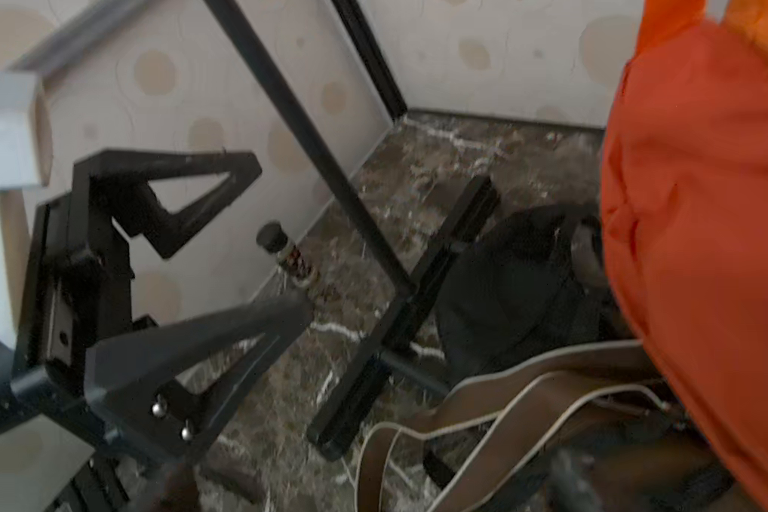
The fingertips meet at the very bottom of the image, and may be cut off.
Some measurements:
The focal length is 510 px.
Camera view: the brown strap at (x=536, y=400) left or right of the gripper?
right
Approach-axis distance from fingertips to the brown strap at (x=536, y=400), please.
24.1cm
